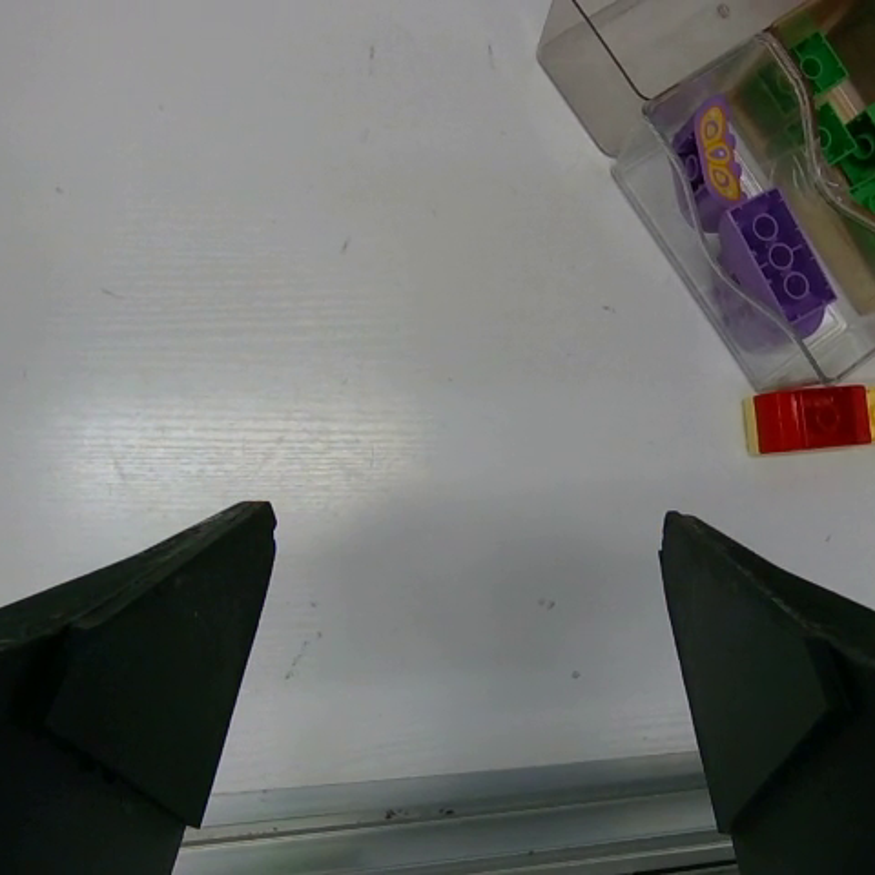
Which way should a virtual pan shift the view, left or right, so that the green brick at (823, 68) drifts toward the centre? right
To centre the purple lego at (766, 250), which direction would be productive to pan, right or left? right
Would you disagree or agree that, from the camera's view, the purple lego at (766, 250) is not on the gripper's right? disagree
